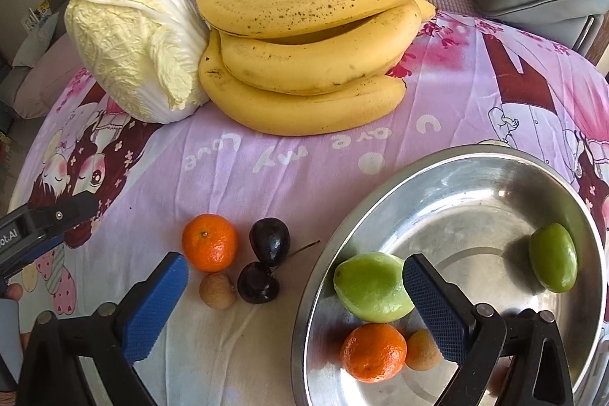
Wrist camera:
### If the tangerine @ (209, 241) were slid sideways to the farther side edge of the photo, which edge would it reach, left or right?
Right

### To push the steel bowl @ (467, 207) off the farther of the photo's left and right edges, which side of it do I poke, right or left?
Right

